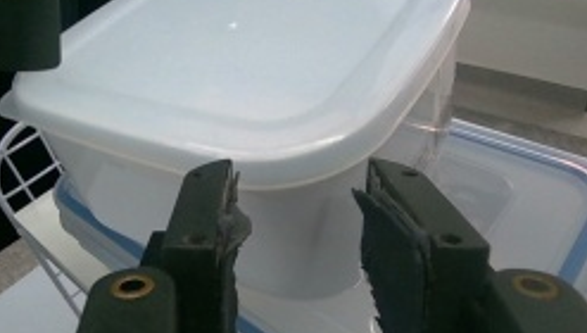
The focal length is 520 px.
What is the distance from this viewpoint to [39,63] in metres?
0.178

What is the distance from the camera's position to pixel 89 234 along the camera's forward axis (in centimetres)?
20.2

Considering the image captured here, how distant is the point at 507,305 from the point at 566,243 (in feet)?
0.394

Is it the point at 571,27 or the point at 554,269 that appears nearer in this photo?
the point at 554,269

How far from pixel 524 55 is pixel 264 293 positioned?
5.449ft

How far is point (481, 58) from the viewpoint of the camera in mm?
1720

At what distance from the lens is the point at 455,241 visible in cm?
7.4

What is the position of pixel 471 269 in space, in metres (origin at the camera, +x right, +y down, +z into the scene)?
(0.024, 0.014, 0.072)

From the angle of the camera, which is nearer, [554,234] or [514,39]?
[554,234]

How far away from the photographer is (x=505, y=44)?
1643 mm

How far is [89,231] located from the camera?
7.94 inches

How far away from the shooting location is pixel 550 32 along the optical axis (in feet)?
5.057

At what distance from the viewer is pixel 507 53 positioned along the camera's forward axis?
1.659m

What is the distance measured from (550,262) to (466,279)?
0.358 feet

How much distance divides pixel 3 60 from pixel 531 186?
0.626 feet

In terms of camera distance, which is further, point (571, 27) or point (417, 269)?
point (571, 27)

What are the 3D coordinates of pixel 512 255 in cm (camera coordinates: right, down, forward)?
(6.9, 2.8, 16.9)
